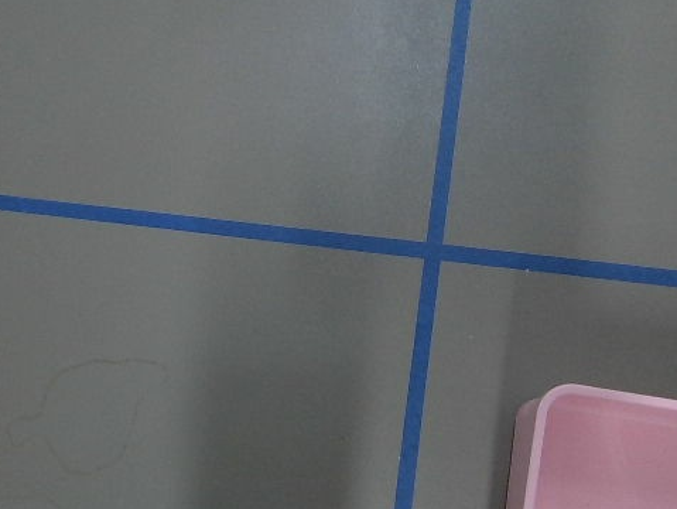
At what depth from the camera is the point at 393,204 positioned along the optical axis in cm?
41.0

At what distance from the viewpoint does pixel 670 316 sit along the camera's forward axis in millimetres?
381

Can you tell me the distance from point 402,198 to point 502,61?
4.30 inches

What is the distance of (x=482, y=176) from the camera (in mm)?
408

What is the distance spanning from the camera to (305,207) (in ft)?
1.36

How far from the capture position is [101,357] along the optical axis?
410 millimetres

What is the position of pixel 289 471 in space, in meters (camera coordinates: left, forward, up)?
(0.029, 0.386, -0.129)

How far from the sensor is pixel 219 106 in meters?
0.43

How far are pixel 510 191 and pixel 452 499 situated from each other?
187 millimetres

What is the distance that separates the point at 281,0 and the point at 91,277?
223 mm

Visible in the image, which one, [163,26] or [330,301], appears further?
[163,26]

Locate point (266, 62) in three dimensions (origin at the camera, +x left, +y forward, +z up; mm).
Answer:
(48, 436, 127)

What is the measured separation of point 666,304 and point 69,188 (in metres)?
0.38

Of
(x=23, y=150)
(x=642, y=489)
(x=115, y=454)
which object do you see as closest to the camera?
(x=642, y=489)

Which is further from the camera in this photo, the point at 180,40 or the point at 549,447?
the point at 180,40

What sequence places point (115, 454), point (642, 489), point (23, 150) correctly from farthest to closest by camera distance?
1. point (23, 150)
2. point (115, 454)
3. point (642, 489)

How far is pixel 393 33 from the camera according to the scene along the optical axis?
431 millimetres

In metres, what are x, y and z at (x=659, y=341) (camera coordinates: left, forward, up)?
(-0.186, 0.379, -0.050)

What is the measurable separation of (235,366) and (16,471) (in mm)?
153

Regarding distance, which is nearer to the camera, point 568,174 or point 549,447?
point 549,447

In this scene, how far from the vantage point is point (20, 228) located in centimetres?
43.1

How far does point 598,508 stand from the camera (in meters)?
0.36

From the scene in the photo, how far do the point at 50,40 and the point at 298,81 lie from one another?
0.18 metres
